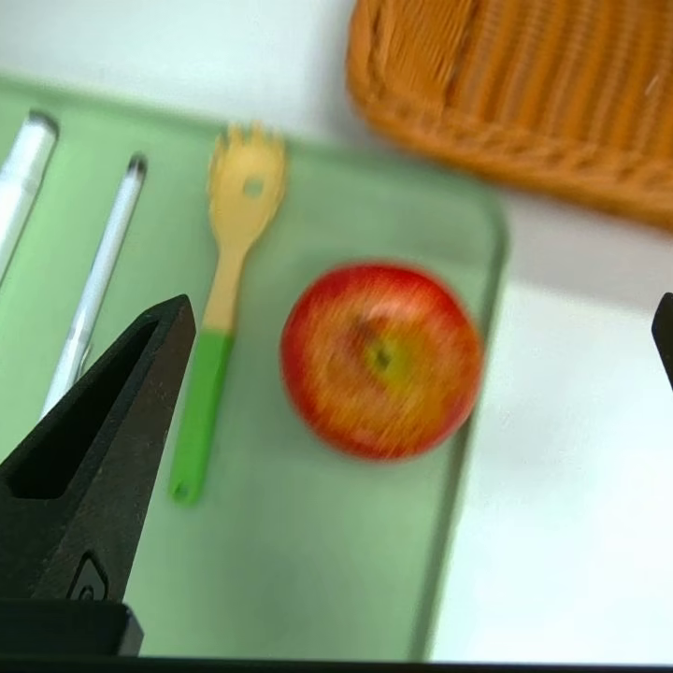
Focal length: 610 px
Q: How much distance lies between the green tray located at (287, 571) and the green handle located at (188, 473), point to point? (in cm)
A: 6.0 cm.
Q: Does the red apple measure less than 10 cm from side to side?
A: Yes.
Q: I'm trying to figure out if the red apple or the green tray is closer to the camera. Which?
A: The red apple.
